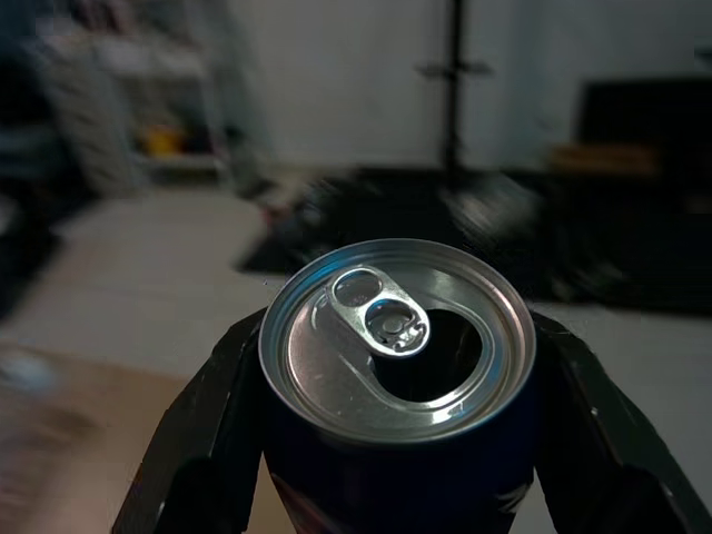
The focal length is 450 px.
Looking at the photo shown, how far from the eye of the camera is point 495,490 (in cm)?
7.3

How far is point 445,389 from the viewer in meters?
0.073

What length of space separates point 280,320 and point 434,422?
0.033 meters

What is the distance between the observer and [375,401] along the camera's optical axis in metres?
0.069

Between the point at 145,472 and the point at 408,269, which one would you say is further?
the point at 408,269

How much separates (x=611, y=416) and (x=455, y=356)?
2.4cm

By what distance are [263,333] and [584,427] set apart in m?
0.054

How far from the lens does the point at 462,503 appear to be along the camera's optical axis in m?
0.069

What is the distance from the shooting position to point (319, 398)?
0.230 ft

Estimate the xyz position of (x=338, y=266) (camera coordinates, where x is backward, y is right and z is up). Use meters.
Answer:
(-0.089, -0.003, 0.000)

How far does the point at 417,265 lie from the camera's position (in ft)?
0.291

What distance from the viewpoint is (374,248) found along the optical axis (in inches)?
3.73

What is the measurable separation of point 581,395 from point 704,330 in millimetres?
1044

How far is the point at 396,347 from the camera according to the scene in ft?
0.241

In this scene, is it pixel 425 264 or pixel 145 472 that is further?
pixel 425 264

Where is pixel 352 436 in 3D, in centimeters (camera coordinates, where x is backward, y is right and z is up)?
(-6.6, -0.1, -2.5)

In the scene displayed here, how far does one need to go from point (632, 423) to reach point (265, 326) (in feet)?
0.198

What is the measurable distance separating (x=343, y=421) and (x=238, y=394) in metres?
0.017

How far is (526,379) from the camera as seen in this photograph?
0.221 ft

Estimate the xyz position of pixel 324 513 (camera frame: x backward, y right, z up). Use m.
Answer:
(-0.071, -0.005, -0.040)
